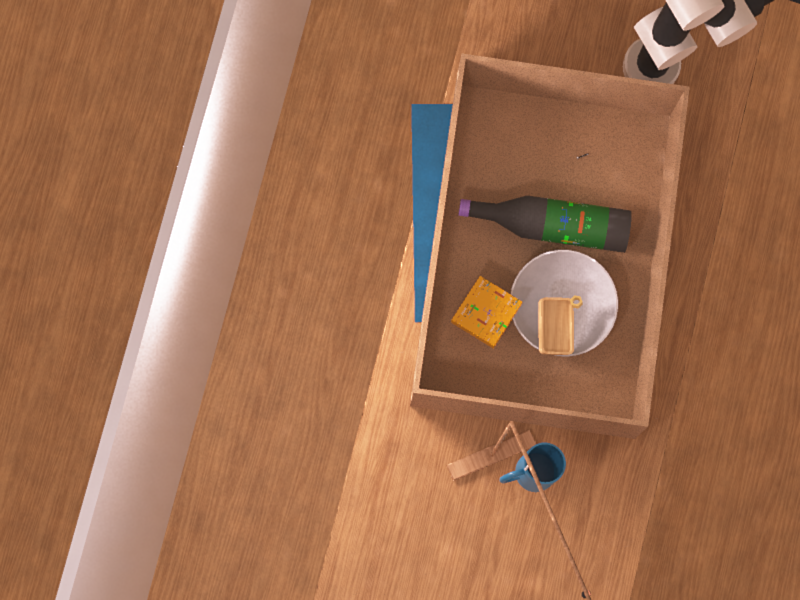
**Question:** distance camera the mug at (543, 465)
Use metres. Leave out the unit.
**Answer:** 3.68

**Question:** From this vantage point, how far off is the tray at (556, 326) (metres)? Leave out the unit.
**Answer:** 3.92

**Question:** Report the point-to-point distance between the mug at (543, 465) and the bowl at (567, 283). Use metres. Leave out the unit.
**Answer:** 0.44

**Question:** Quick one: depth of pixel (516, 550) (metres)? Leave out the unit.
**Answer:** 3.91

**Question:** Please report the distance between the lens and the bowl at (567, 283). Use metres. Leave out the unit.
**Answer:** 3.99

